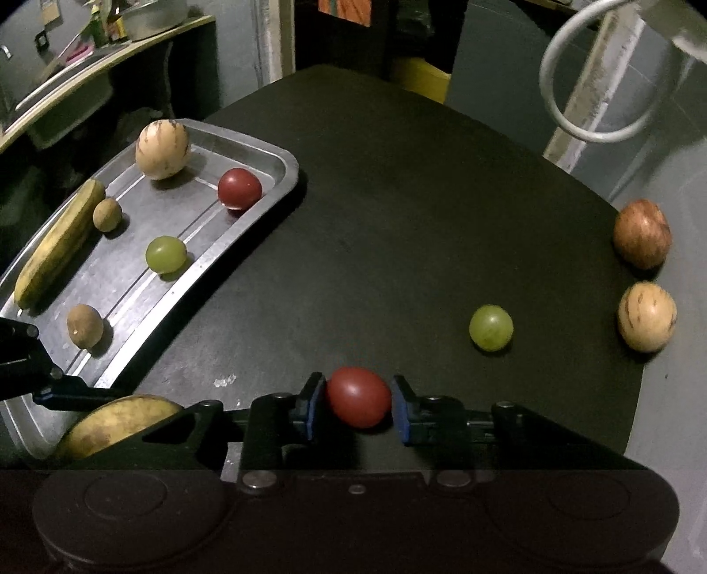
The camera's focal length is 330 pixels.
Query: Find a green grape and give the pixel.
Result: x=491, y=328
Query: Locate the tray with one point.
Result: x=265, y=194
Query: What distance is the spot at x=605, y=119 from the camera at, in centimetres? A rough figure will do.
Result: 38
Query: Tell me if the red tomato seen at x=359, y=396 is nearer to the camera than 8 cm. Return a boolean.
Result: False
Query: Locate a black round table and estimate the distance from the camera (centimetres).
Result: x=398, y=199, 25 cm
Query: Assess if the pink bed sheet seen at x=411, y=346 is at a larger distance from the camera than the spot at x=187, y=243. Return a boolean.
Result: Not in the image.
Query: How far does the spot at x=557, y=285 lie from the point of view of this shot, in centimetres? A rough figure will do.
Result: 22
